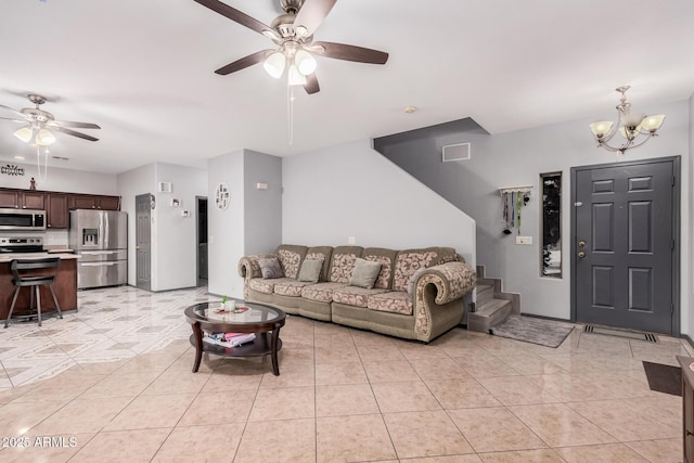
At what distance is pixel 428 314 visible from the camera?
352 cm

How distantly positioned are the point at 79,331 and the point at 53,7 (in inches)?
144

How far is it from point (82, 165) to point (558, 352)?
8.77 metres

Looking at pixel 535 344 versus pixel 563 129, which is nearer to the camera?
pixel 535 344

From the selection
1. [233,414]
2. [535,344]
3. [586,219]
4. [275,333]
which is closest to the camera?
[233,414]

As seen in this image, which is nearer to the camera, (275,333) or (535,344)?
(275,333)

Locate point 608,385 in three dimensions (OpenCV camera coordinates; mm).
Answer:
(2113, 1242, 2670)

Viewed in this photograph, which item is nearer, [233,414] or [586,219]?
[233,414]

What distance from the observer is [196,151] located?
19.1 ft

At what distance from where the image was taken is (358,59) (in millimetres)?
2256

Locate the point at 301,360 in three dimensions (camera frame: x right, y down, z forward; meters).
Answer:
(-0.44, 1.26, 3.22)

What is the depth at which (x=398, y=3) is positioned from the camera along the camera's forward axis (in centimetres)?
208

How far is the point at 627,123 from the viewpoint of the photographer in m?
3.34

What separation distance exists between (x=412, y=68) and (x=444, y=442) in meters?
2.87

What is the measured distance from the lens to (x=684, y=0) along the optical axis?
206cm

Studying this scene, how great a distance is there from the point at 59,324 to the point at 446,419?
4.99m

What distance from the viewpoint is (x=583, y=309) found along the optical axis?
4301 millimetres

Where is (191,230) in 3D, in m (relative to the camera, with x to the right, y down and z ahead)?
(-3.34, -0.02, 7.09)

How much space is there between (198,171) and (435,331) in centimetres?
608

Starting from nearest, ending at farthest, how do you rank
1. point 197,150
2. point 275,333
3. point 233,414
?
point 233,414 → point 275,333 → point 197,150

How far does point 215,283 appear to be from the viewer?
245 inches

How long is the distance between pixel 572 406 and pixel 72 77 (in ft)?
16.2

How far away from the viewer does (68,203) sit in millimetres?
7039
